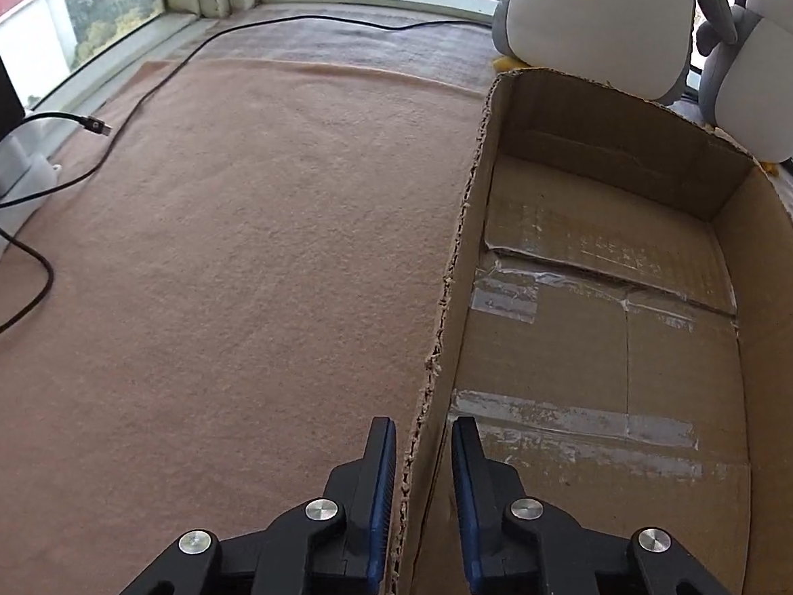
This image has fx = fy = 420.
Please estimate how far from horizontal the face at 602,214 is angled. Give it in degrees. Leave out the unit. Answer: 1
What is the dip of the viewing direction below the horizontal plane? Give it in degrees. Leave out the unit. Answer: 57
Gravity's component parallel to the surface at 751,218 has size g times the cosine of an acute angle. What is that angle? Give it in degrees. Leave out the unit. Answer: 3
